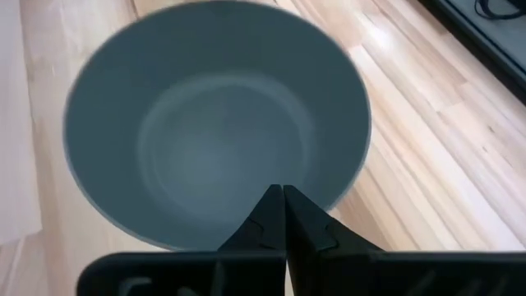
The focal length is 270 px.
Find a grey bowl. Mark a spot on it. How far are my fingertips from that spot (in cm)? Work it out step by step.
Where the fingertips would meet: at (287, 194), depth ≈ 10.9 cm
Grey bowl: at (218, 111), depth ≈ 20.4 cm
Ahead = object depth − fingertip depth = 20.4 − 10.9 = 9.5 cm
Right of the fingertips ≈ -4.4 cm
Down from the fingertips ≈ -4.7 cm
Total distance = √(ahead² + right² + down²) = √(9.5² + (-4.4)² + (-4.7)²) = 11.5 cm
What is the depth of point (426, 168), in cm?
27.6
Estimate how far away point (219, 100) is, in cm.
20.5
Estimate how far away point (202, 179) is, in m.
0.186
